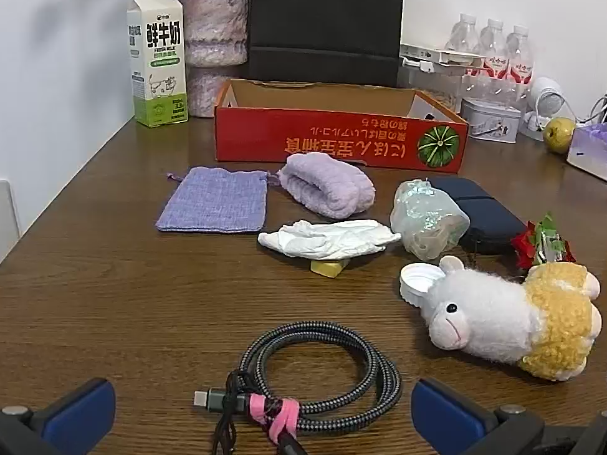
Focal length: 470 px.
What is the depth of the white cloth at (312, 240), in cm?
38.0
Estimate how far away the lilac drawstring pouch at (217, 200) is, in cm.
46.5
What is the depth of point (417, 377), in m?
0.265
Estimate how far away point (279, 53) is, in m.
0.707
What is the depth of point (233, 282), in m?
0.346
